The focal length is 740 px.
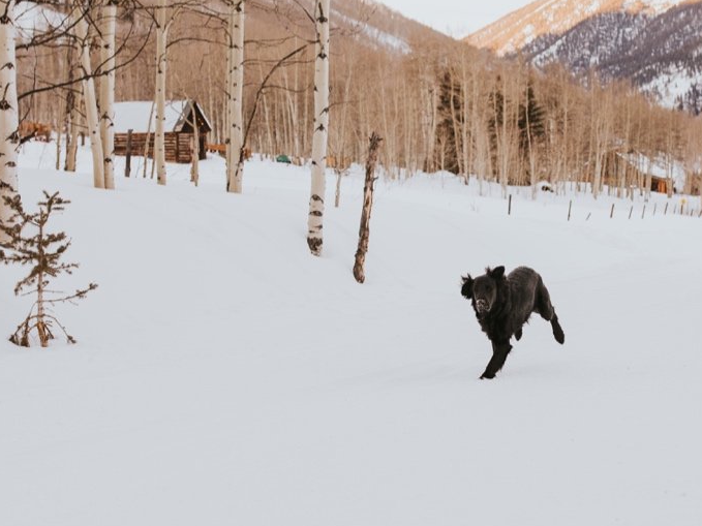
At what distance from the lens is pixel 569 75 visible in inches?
2924

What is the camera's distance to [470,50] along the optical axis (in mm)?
59689

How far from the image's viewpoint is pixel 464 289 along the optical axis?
648 centimetres

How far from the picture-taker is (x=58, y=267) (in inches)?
316

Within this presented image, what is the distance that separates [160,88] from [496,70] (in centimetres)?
4906

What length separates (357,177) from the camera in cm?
5179

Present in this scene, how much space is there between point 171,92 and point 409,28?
75.5ft

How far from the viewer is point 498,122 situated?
59.6m

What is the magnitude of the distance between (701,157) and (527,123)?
24.6m

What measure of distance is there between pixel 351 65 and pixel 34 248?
53.6m

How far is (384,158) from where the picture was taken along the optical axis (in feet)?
190

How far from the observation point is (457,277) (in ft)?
47.1

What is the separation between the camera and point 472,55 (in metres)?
60.1

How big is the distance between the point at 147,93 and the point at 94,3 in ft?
229

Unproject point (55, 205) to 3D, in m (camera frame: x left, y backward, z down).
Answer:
(2.87, -7.89, -0.59)

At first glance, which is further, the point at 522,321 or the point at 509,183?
the point at 509,183

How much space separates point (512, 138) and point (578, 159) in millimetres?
10830

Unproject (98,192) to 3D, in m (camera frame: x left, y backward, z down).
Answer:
(3.65, -11.68, -1.07)

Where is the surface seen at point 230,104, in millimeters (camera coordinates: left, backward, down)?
(2462, -16168, -3376)
